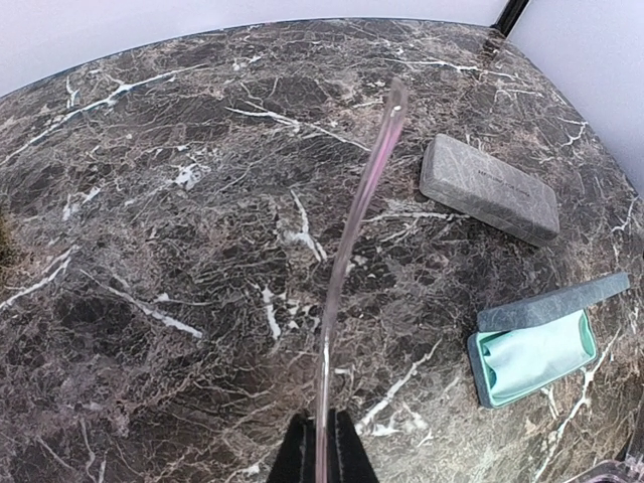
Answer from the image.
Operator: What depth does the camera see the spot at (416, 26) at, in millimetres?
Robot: 505 mm
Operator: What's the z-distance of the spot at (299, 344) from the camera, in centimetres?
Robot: 24.3 cm
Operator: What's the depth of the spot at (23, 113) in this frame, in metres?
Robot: 0.294 m
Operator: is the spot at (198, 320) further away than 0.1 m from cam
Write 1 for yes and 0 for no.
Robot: 1
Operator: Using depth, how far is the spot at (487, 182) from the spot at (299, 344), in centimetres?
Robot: 23.1 cm
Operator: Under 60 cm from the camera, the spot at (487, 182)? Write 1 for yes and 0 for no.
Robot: 1
